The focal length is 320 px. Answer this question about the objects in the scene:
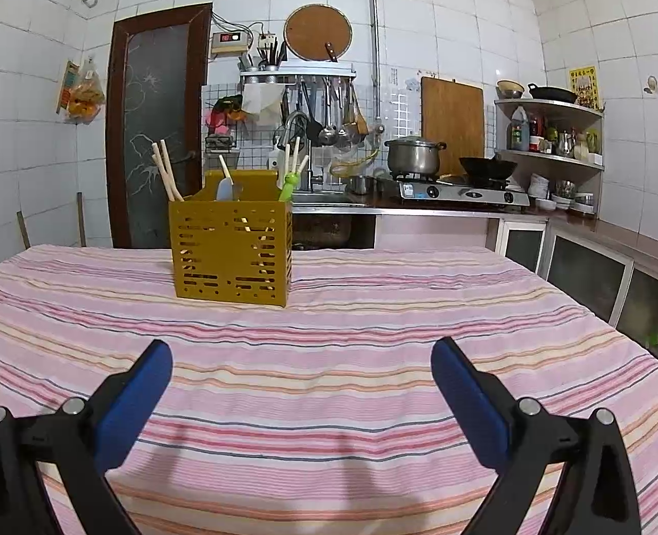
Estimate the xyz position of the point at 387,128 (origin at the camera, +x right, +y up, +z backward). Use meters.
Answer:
(0.330, 0.748, -1.589)

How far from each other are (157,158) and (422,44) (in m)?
1.798

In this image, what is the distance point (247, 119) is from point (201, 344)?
4.730ft

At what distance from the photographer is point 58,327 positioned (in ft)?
0.880

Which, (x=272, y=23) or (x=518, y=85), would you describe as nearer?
(x=272, y=23)

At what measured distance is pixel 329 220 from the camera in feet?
4.033

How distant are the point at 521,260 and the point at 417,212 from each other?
0.642m

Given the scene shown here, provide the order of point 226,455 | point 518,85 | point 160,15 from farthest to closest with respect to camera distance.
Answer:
point 518,85 > point 160,15 > point 226,455

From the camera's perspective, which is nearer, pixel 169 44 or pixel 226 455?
pixel 226 455

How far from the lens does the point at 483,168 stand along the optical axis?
1.339 metres

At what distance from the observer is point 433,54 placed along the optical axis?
1.480m

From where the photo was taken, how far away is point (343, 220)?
1.247 m

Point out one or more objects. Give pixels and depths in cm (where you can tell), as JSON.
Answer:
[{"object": "pale spatula", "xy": [225, 185]}, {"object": "gas stove", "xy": [463, 191], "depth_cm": 124.8}, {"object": "pink striped cloth", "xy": [350, 337], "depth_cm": 32.1}, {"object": "dark door", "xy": [155, 126], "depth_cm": 145.3}, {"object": "yellow perforated utensil holder", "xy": [233, 252], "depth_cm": 37.2}, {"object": "green-handled utensil", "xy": [289, 181], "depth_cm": 39.8}]

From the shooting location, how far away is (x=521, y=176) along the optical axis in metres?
1.712

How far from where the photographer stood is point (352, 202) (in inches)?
49.23

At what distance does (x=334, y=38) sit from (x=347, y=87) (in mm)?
311

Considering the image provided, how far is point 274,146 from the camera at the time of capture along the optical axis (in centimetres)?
153.5

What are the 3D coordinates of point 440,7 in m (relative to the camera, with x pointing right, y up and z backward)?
(0.743, 1.573, -1.376)
